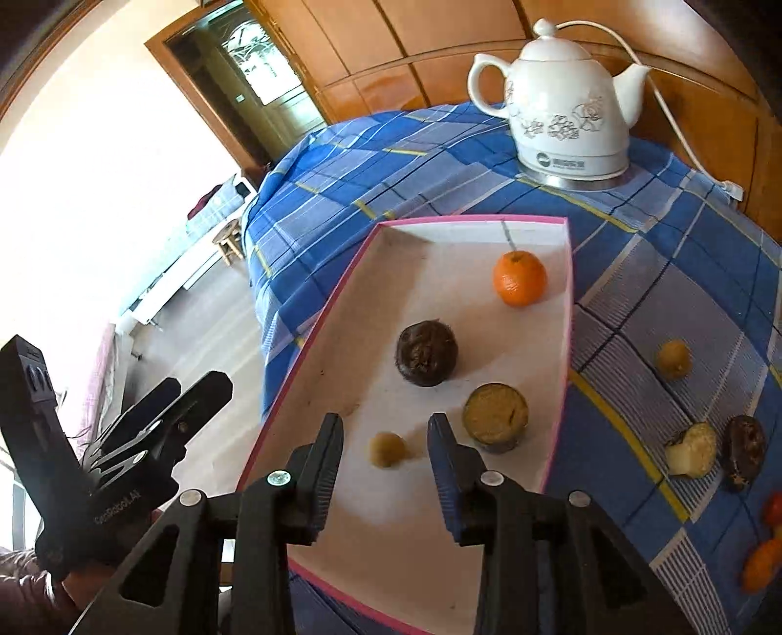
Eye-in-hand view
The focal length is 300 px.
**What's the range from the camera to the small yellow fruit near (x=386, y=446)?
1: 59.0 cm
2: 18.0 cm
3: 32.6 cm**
2

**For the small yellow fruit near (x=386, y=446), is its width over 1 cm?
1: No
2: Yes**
2

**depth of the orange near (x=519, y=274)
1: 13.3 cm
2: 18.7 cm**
2

